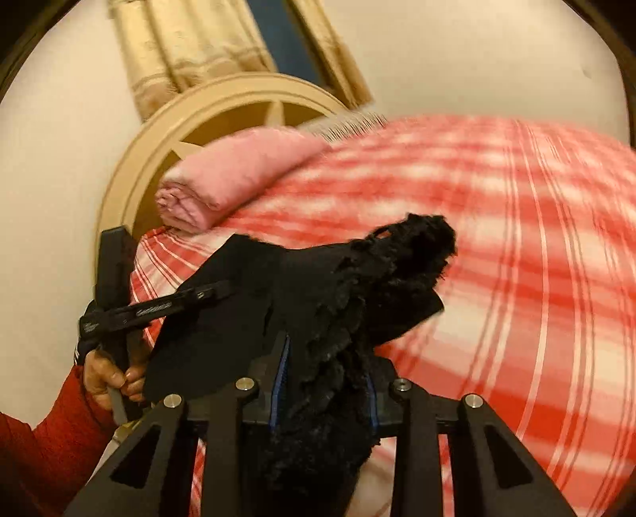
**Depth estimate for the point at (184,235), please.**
approx. 66.0 centimetres

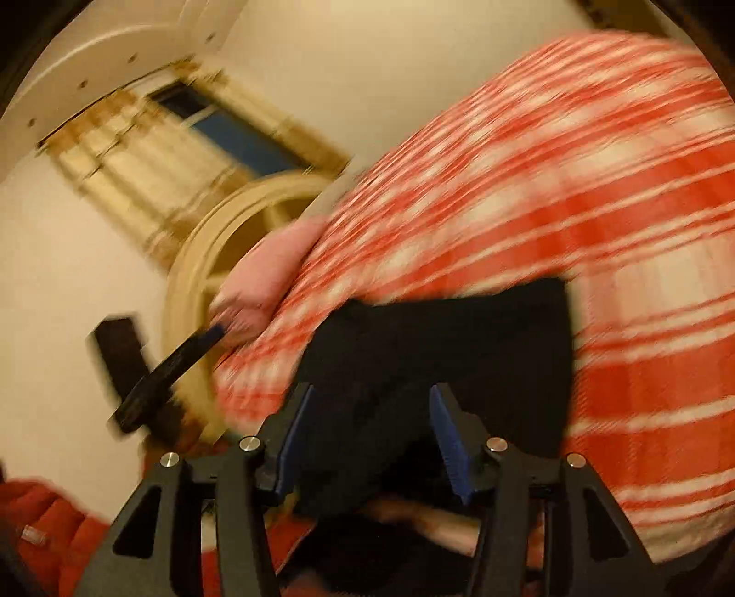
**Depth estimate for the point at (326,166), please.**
approx. 181.2 centimetres

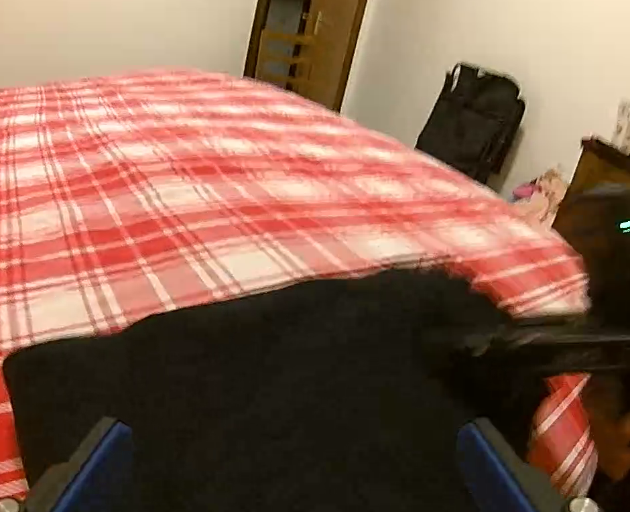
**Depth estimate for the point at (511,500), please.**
approx. 7.2 centimetres

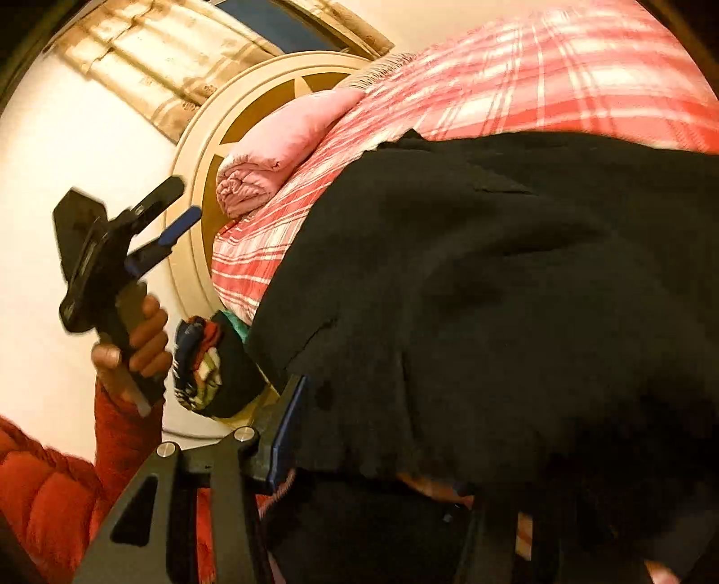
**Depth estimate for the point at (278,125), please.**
approx. 66.4 centimetres

